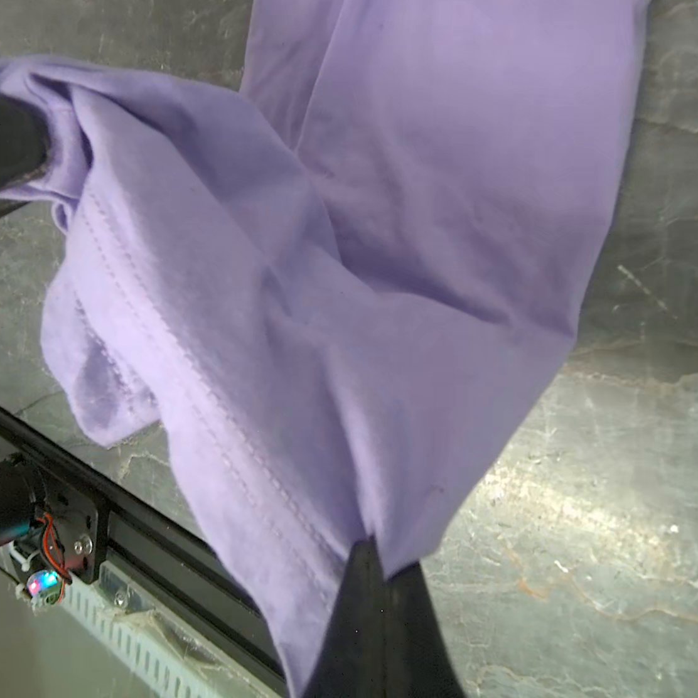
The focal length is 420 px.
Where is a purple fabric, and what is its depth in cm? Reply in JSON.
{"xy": [390, 137], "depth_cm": 20.0}
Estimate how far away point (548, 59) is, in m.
0.173
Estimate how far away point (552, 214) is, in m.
0.179
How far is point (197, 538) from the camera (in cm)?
29.8
